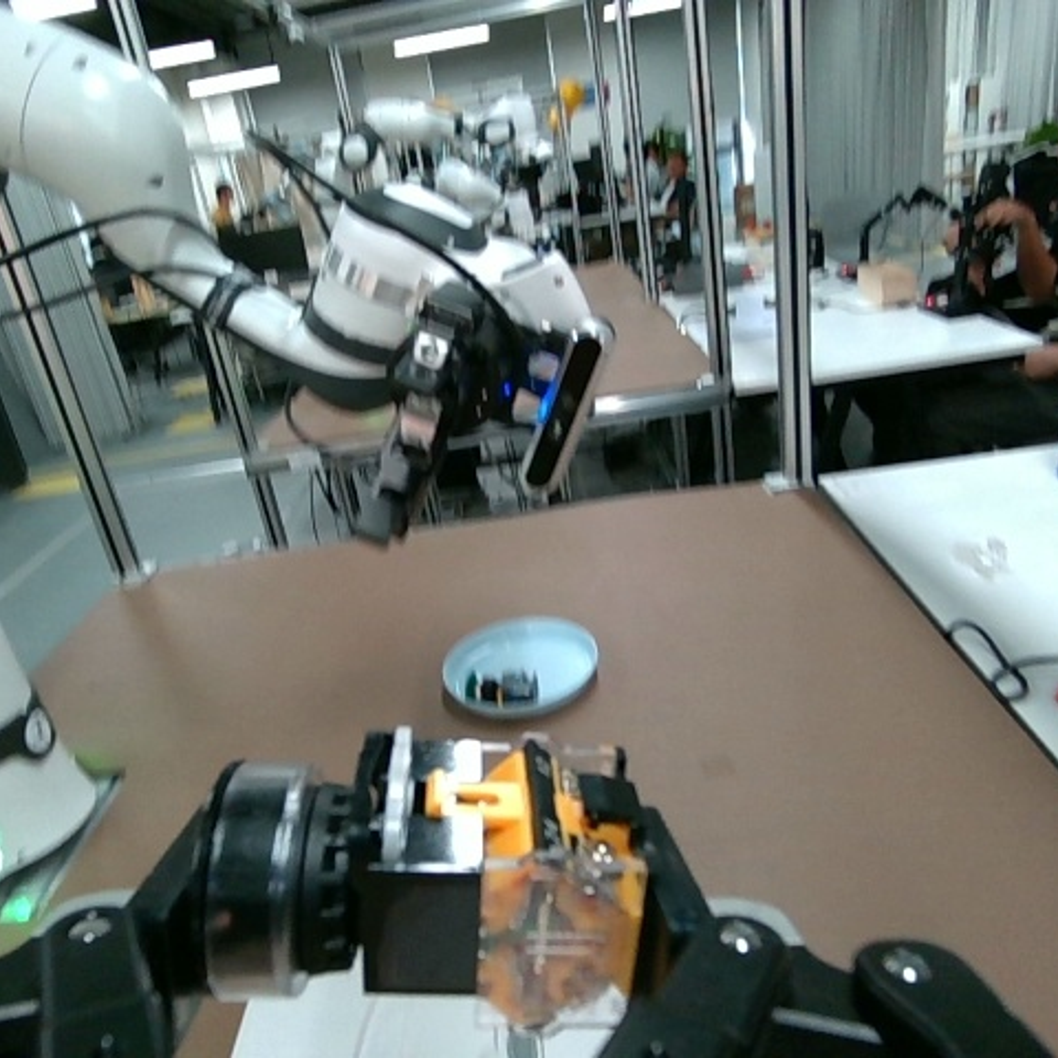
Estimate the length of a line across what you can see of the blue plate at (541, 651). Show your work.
Physical size ≈ 18.1 cm
Opposite edges: (444, 670), (596, 670)
Apparent size = 596 - 444 = 152 px
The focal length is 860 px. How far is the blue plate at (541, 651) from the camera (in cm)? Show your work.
Distance from the camera = focal length · physical size / apparent size = 860 · 18.1 / 152 = 102.4 cm
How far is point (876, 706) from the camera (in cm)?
86.1
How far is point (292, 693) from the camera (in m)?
1.062
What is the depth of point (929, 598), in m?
1.029
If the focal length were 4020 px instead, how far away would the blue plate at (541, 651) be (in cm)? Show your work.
Distance from the camera = focal length · physical size / apparent size = 4020 · 18.1 / 152 = 478.7 cm
